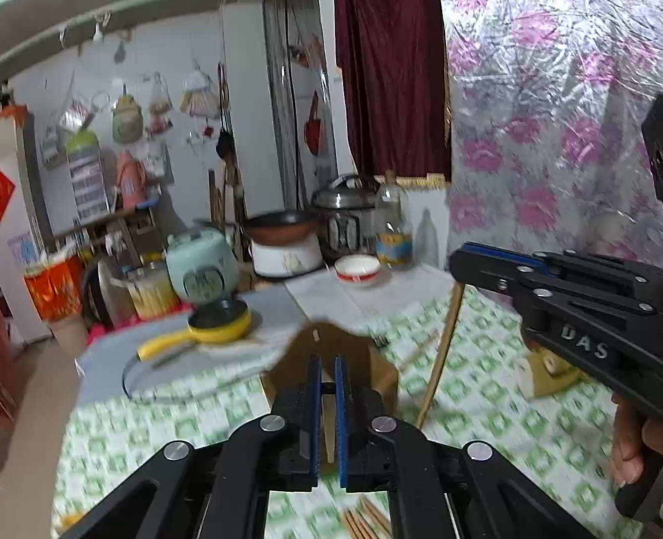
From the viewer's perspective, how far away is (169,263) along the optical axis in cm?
80.8

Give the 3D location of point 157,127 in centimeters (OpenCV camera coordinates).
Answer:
(-127.6, -106.9, 185.0)

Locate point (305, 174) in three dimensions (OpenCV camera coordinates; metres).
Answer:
(-0.209, -0.778, 2.436)

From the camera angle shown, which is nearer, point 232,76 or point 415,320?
point 415,320

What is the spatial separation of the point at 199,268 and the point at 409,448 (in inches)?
32.37

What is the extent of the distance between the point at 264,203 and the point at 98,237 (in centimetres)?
125.0

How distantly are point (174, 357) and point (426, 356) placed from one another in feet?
1.730

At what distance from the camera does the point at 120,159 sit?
5.118 ft

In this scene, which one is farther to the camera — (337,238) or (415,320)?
(337,238)

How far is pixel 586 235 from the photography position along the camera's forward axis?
1.530 feet

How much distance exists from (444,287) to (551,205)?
354 mm

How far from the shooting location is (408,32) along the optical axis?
705 millimetres

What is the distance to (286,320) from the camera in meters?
0.714

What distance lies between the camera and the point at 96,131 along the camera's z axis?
5.292 ft

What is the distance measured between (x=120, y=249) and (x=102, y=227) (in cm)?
24.4

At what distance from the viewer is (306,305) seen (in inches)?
30.12

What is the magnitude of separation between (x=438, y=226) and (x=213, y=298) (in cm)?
71.5

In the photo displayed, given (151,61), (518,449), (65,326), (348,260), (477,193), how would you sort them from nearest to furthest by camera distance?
1. (518,449)
2. (477,193)
3. (348,260)
4. (65,326)
5. (151,61)

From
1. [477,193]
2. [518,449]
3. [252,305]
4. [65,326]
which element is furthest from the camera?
[65,326]

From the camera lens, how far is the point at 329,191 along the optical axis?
1.033 metres

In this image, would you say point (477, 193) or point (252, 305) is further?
point (252, 305)

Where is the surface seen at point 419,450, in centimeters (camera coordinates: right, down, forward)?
(2.1, 4.3, 6.2)

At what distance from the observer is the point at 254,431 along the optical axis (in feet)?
0.224
